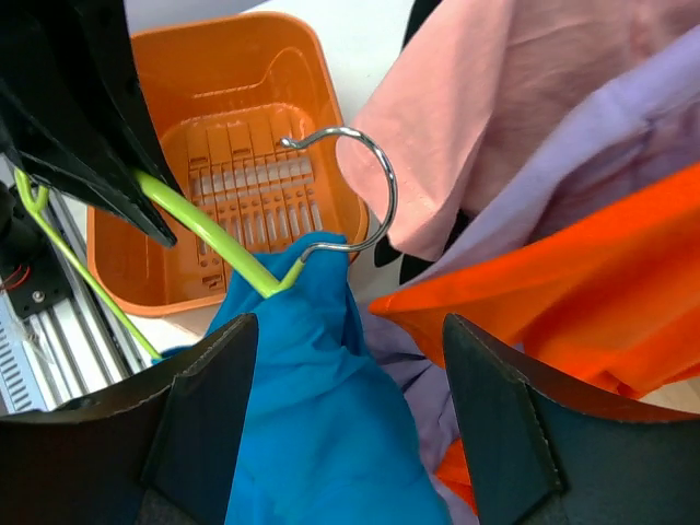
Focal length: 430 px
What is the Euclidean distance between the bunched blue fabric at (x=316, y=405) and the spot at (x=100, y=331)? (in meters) 0.474 meters.
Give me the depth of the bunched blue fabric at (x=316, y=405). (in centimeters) 19.1 centimeters.
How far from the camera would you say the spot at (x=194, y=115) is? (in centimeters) 64.9 centimeters.
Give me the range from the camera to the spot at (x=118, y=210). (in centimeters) 22.5 centimeters.
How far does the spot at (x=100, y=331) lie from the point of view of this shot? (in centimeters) 54.9 centimeters.
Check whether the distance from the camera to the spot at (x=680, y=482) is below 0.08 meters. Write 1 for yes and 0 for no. 1
